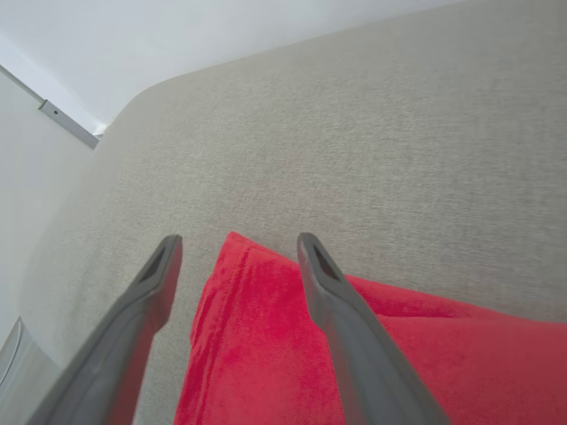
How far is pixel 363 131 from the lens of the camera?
24.2cm

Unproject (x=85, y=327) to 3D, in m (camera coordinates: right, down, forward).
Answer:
(-0.218, 0.126, 0.286)

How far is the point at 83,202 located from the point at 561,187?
20.67 inches

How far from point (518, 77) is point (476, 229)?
0.121 m

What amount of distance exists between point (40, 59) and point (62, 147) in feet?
0.949

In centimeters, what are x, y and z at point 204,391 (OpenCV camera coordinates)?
(-5.1, 11.6, 17.4)

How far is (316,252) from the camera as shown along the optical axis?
0.102 meters

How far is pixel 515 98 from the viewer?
206mm

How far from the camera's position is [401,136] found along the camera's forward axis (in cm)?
22.5

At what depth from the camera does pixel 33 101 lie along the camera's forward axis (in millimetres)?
922

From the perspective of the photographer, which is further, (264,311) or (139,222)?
(139,222)

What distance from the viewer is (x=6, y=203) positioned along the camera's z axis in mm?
781

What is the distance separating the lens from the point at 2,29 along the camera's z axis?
30.24 inches

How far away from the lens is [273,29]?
54.5 centimetres

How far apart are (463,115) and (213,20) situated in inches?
20.88

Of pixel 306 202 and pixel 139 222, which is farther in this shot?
pixel 139 222

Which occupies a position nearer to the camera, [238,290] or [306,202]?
[238,290]

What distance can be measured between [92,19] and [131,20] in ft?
0.397

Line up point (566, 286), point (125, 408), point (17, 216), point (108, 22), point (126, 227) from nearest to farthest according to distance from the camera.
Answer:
1. point (125, 408)
2. point (566, 286)
3. point (126, 227)
4. point (108, 22)
5. point (17, 216)

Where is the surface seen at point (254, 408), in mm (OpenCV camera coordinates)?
(-17, 114, 159)

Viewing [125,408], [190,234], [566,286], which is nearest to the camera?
[125,408]

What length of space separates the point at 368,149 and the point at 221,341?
17.6cm

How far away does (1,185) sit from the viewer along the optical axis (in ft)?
2.576
